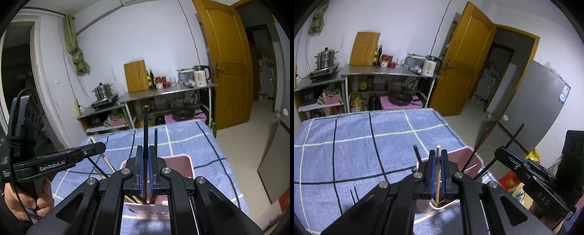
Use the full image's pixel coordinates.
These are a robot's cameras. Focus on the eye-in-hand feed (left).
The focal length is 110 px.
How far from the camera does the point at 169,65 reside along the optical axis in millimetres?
1397

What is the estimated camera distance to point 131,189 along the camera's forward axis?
0.208ft

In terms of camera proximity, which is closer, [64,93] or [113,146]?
[113,146]

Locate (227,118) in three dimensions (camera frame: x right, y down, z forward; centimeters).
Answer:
(122.6, -4.7, 129.8)

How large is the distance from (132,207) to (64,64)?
1735 mm

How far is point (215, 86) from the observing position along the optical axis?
1.019 meters

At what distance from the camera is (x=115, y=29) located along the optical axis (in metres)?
1.183

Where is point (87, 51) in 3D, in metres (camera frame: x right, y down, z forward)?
(-0.893, -1.111, 1.353)

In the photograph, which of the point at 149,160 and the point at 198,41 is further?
the point at 198,41

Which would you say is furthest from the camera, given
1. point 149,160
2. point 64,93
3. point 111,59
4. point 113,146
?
point 111,59

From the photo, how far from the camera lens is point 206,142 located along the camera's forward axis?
387 millimetres

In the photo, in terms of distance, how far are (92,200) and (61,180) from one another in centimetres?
52.4

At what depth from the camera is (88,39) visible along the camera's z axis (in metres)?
1.251

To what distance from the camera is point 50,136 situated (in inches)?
61.60

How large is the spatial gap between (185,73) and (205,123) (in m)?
0.700

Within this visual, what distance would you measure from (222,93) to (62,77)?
6.920 ft

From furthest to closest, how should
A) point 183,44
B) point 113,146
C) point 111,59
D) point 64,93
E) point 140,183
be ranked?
point 111,59
point 183,44
point 64,93
point 113,146
point 140,183

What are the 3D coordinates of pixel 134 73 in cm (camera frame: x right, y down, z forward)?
(-13.1, -68.1, 145.8)

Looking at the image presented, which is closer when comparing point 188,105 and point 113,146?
point 113,146

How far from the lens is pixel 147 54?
136.0 cm

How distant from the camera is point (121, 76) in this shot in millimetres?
1540

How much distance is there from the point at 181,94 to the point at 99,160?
1.400 meters

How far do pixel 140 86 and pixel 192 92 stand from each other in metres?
0.720
